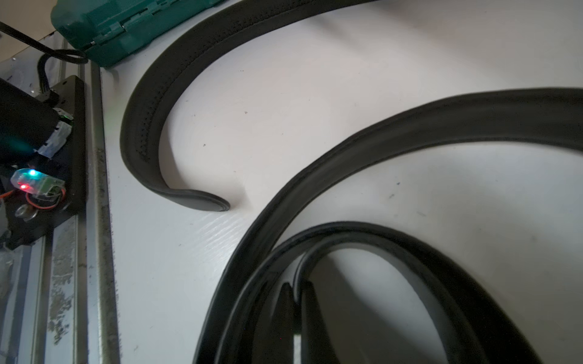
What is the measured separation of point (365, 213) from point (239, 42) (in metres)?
0.22

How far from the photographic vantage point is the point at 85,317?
0.14m

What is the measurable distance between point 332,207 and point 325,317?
0.184 feet

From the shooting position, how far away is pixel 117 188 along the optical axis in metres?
0.18

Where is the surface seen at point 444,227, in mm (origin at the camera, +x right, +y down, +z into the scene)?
(84, 24, 113)

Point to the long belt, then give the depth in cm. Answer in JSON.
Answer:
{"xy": [141, 132], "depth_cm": 17.9}

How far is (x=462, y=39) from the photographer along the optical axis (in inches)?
6.44

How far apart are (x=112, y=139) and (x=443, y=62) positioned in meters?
0.31

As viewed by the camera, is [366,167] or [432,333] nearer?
[432,333]

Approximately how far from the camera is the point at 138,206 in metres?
0.16

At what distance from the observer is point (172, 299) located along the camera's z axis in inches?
5.00

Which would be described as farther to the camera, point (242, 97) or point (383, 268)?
point (242, 97)

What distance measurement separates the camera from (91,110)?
243mm

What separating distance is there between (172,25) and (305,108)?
9.64 inches

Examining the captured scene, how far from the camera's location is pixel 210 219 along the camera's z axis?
0.14 m

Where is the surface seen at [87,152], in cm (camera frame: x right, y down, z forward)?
(-21.3, -2.6, 21.1)

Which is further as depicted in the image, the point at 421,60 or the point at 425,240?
the point at 421,60

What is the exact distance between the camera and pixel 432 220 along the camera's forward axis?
115 mm
